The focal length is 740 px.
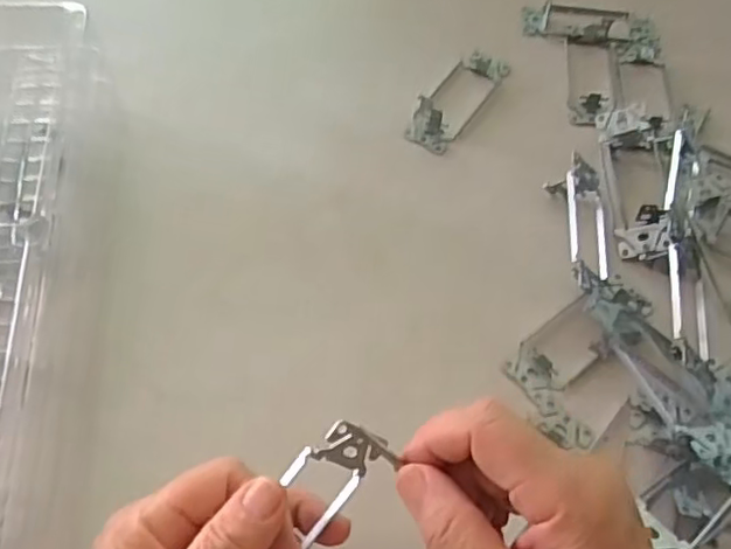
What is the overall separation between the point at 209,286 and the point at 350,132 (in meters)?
0.152

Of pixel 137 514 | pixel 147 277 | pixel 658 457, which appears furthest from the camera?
pixel 147 277

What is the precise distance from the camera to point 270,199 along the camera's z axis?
0.485 metres

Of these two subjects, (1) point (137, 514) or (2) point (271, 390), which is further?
(2) point (271, 390)

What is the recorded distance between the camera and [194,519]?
0.305m

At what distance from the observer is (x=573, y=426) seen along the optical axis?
1.372ft

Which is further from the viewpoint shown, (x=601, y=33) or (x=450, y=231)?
(x=601, y=33)

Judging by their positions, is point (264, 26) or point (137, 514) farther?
point (264, 26)

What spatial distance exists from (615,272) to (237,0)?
0.359m

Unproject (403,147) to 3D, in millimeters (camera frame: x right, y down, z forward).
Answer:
(27, -89, 514)

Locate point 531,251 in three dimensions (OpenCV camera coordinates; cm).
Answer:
(10.6, -1.5, 46.9)

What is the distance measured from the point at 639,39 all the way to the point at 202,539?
19.33 inches

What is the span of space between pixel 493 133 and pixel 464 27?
11.2 centimetres

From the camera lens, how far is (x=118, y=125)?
0.495 m

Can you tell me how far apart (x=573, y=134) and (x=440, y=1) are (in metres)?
0.167

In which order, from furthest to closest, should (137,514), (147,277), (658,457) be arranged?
(147,277), (658,457), (137,514)

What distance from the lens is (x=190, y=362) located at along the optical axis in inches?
17.05

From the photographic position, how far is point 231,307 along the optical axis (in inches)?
17.71

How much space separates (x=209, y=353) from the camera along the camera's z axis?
43.7 cm

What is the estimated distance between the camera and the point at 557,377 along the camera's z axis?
43.0 centimetres

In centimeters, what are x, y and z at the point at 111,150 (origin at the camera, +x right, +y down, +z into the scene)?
(-16.7, -8.2, 48.3)

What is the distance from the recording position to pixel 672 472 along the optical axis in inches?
15.59

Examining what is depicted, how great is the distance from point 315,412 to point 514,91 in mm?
286
